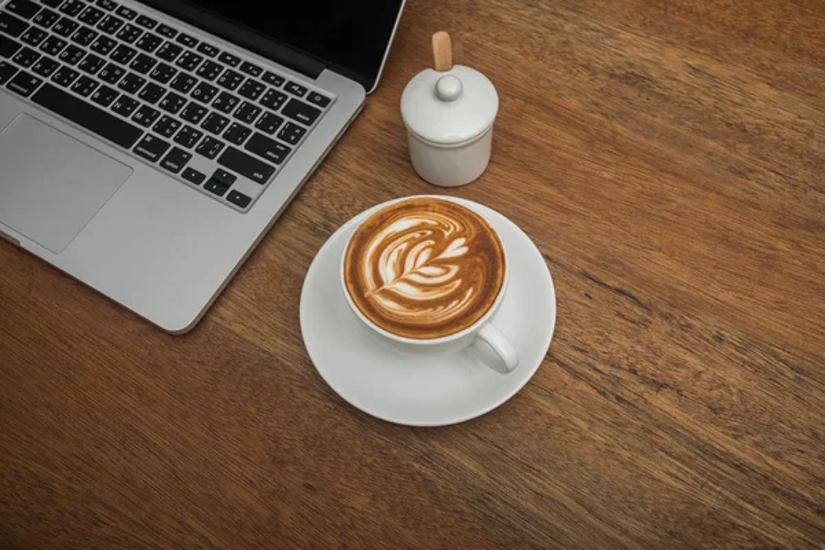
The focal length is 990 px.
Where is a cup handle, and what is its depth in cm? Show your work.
Position in the image: (499, 345)
Edges: (483, 326), (516, 366)
Apparent size = √((516 − 483)² + (366 − 326)²) = 52 px
Real size ≈ 3.2 cm
Distance = focal length × real size / apparent size = 990 × 3.2 / 52 = 60.9 cm
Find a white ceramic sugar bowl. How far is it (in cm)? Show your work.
Position in the image: (450, 124)
Edges: (450, 63), (450, 186)
Apparent size = 186 − 63 = 123 px
Real size ≈ 8.1 cm
Distance = focal length × real size / apparent size = 990 × 8.1 / 123 = 65.2 cm
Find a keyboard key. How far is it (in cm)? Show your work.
Position in the image: (87, 116)
Edges: (37, 91), (136, 139)
Apparent size = √((136 − 37)² + (139 − 91)²) = 110 px
Real size ≈ 8.3 cm
Distance = focal length × real size / apparent size = 990 × 8.3 / 110 = 74.7 cm
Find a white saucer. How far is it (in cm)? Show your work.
Position in the image: (425, 373)
Edges: (310, 354), (554, 323)
Apparent size = √((554 − 310)² + (354 − 323)²) = 246 px
Real size ≈ 16.3 cm
Distance = focal length × real size / apparent size = 990 × 16.3 / 246 = 65.6 cm
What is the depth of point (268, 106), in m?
0.734
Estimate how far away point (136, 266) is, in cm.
69.8
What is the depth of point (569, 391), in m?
0.659
